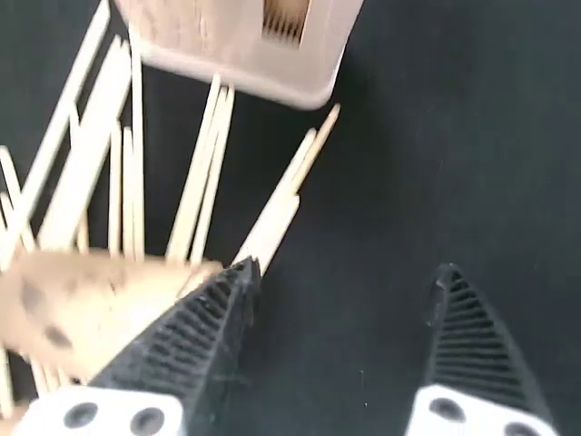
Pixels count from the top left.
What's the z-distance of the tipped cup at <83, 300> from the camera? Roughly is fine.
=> 18 cm
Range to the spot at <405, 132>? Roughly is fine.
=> 29 cm
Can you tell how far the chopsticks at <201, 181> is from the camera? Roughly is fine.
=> 26 cm
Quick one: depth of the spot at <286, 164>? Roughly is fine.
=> 27 cm
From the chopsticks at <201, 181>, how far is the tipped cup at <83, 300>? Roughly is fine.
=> 11 cm
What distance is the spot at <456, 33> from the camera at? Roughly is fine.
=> 31 cm
